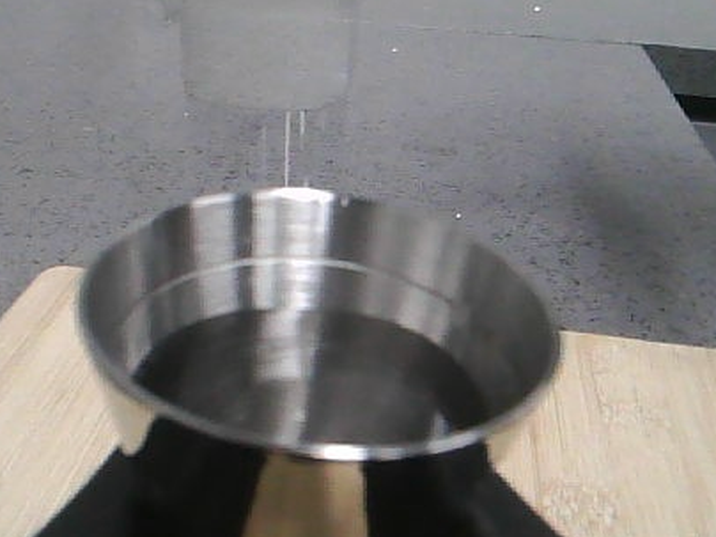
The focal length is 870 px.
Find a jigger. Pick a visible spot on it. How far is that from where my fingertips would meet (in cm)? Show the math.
Where the fingertips would meet: at (293, 477), depth ≈ 11.6 cm
Jigger: at (309, 353), depth ≈ 10.8 cm
Forward = object depth - fingertip depth = 10.8 - 11.6 = -0.8 cm
Right of the fingertips ≈ 0.2 cm
Down from the fingertips ≈ -1.8 cm
Straight-line distance = √(forward² + right² + down²) = √((-0.8)² + 0.2² + (-1.8)²) = 2.0 cm
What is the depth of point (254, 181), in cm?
44.3
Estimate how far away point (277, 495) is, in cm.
7.2
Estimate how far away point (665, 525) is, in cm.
22.6
